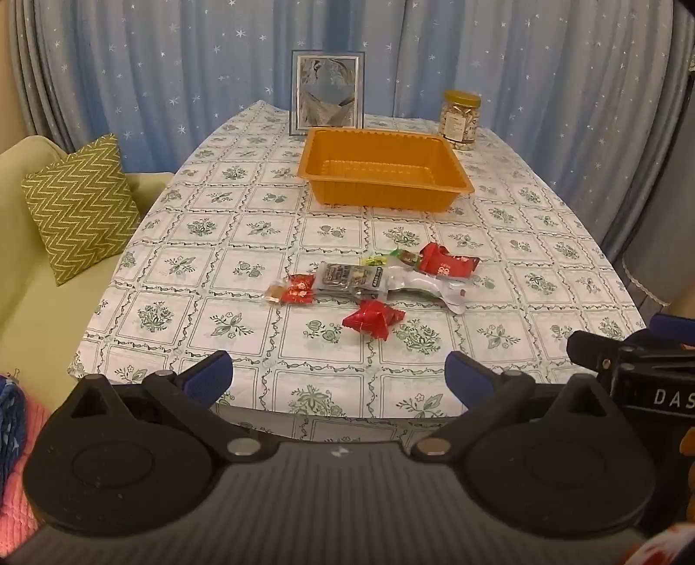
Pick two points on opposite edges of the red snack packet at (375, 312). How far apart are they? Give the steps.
Physical size ~ 3.5 cm
Endpoints: (368, 333), (380, 301)
Size in pixels = sqrt((380 - 368)**2 + (333 - 301)**2) = 34 px
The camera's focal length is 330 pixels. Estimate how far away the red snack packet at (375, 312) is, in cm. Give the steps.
Depth = focal length * physical size / size in pixels = 330 * 3.5 / 34 = 34.0 cm
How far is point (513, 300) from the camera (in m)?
0.380
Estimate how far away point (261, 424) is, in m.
0.281
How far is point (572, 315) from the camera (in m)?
0.358
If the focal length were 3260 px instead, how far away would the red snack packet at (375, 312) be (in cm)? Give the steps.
Depth = focal length * physical size / size in pixels = 3260 * 3.5 / 34 = 335.6 cm
